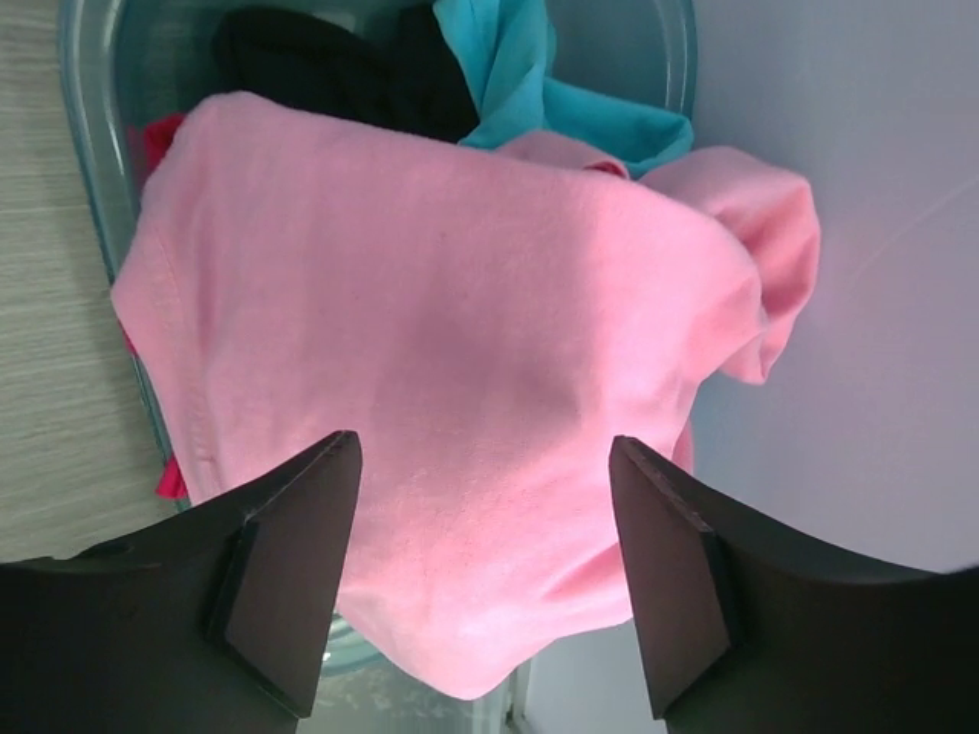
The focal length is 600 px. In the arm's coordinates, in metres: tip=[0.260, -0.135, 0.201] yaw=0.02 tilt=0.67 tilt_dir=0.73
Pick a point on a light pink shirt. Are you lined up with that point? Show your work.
Light pink shirt: at (459, 337)
Going straight down, the gripper lands at: (401, 364)
Offset right in the picture ≈ 0.017 m
Offset up in the picture ≈ 0.009 m
Picture right, in the arm's axes = (cos(yaw), sin(yaw)) = (cos(0.02), sin(0.02)) = (1.000, 0.020)
Picture up, in the arm's axes = (-sin(yaw), cos(yaw)) = (-0.020, 1.000)
Move = offset right * picture right + offset up * picture up = 0.017 * (1.000, 0.020) + 0.009 * (-0.020, 1.000) = (0.017, 0.009) m
New position = tip + move = (0.260, -0.135) + (0.017, 0.009) = (0.277, -0.126) m
Distance to move = sqrt(0.017^2 + 0.009^2) = 0.019 m
Lined up (within 0.02 m)? 0.019 < 0.02, so yes
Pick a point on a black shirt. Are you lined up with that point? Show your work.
Black shirt: at (337, 69)
Going straight down, the gripper lands at: (401, 364)
Offset right in the picture ≈ 0.023 m, ignoring height (the point only appears left of the landing spot because of the viewpoint)
Offset up in the picture ≈ 0.084 m
Picture right, in the arm's axes = (cos(yaw), sin(yaw)) = (cos(0.02), sin(0.02)) = (1.000, 0.020)
Picture up, in the arm's axes = (-sin(yaw), cos(yaw)) = (-0.020, 1.000)
Move = offset right * picture right + offset up * picture up = 0.023 * (1.000, 0.020) + 0.084 * (-0.020, 1.000) = (0.021, 0.084) m
New position = tip + move = (0.260, -0.135) + (0.021, 0.084) = (0.281, -0.051) m
Distance to move = sqrt(0.021^2 + 0.084^2) = 0.087 m
Lined up (within 0.02 m)? 0.087 >= 0.02, so no
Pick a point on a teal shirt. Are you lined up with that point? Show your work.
Teal shirt: at (536, 86)
Going straight down, the gripper lands at: (401, 364)
Offset right in the picture ≈ 0.082 m
Offset up in the picture ≈ 0.078 m
Picture right, in the arm's axes = (cos(yaw), sin(yaw)) = (cos(0.02), sin(0.02)) = (1.000, 0.020)
Picture up, in the arm's axes = (-sin(yaw), cos(yaw)) = (-0.020, 1.000)
Move = offset right * picture right + offset up * picture up = 0.082 * (1.000, 0.020) + 0.078 * (-0.020, 1.000) = (0.080, 0.080) m
New position = tip + move = (0.260, -0.135) + (0.080, 0.080) = (0.340, -0.055) m
Distance to move = sqrt(0.080^2 + 0.080^2) = 0.113 m
Lined up (within 0.02 m)? 0.113 >= 0.02, so no
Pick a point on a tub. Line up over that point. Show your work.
Tub: at (89, 168)
Going straight down, the gripper lands at: (401, 364)
Offset right in the picture ≈ -0.071 m
Offset up in the picture ≈ 0.056 m
Picture right, in the arm's axes = (cos(yaw), sin(yaw)) = (cos(0.02), sin(0.02)) = (1.000, 0.020)
Picture up, in the arm's axes = (-sin(yaw), cos(yaw)) = (-0.020, 1.000)
Move = offset right * picture right + offset up * picture up = -0.071 * (1.000, 0.020) + 0.056 * (-0.020, 1.000) = (-0.072, 0.055) m
New position = tip + move = (0.260, -0.135) + (-0.072, 0.055) = (0.188, -0.080) m
Distance to move = sqrt((-0.072)^2 + 0.055^2) = 0.091 m
Lined up before moving (within 0.02 m)? 0.091 >= 0.02, so no
